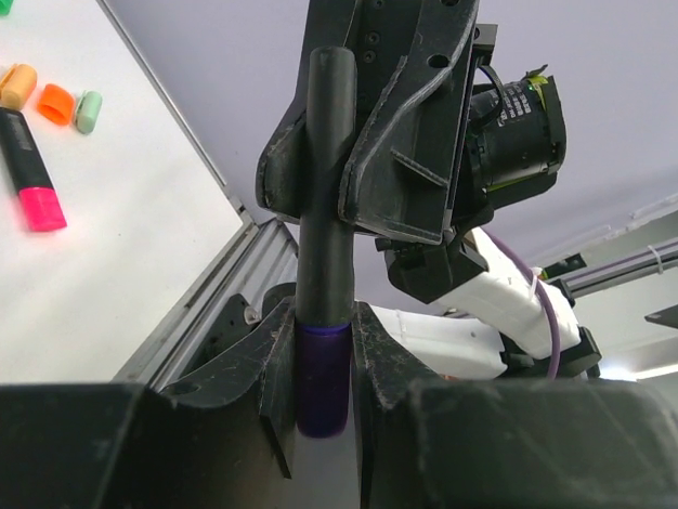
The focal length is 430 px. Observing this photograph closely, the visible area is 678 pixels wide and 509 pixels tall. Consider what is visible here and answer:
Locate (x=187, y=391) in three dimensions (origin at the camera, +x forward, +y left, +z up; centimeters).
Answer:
(7.0, 2.5, -2.3)

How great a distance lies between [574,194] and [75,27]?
67.7cm

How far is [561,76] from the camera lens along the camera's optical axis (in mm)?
548

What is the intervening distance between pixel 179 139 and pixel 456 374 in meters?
0.450

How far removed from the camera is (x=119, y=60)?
50.9cm

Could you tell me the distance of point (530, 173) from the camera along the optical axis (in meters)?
0.250

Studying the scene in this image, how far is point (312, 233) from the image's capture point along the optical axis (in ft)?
0.395

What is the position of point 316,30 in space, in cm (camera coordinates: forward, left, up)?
(16.7, 0.9, 8.8)

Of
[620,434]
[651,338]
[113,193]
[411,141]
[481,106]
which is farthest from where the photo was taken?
[651,338]

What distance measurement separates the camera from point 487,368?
43.3 centimetres

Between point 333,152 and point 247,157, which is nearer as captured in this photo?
point 333,152

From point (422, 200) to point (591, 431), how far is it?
0.144 metres

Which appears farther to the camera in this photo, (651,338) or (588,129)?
(651,338)

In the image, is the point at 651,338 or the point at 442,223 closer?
the point at 442,223

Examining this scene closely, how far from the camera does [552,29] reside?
1.714 ft

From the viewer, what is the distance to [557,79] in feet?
1.805

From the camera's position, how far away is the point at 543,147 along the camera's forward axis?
0.234 m

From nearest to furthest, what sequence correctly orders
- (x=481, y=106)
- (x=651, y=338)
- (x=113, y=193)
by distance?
(x=481, y=106)
(x=113, y=193)
(x=651, y=338)

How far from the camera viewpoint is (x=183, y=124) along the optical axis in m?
0.612

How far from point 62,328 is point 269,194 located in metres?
0.299

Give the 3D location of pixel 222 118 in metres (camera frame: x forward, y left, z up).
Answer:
(0.628, 0.172, 0.200)

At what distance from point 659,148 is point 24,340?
0.754 m

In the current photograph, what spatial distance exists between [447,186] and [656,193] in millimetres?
615
